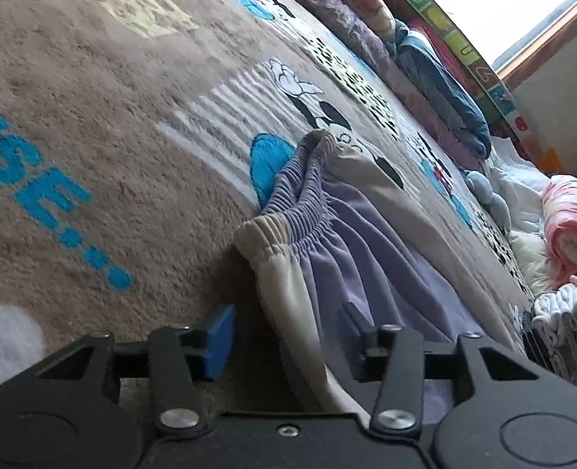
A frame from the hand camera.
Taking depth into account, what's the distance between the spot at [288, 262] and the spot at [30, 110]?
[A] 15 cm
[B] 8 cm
A

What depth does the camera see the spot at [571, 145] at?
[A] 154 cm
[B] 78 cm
A

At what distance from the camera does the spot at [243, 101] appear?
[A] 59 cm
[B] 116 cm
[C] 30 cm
C

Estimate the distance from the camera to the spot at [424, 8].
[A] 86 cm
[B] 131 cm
B

